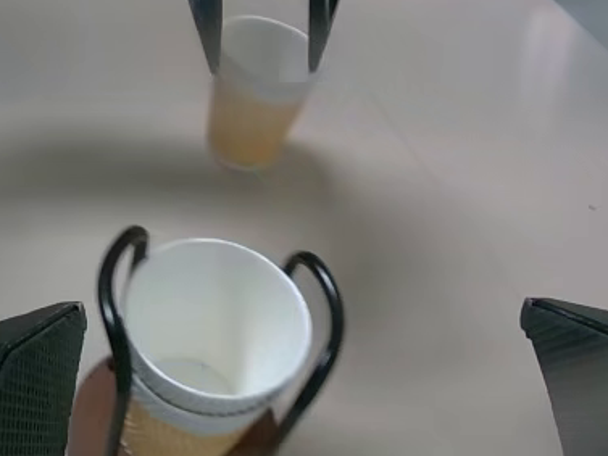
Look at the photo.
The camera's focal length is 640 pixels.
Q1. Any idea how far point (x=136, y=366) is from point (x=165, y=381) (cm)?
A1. 1.3 centimeters

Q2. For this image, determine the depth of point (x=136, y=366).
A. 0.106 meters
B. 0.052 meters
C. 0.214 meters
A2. C.

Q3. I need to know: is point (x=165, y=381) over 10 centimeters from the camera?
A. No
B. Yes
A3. B.

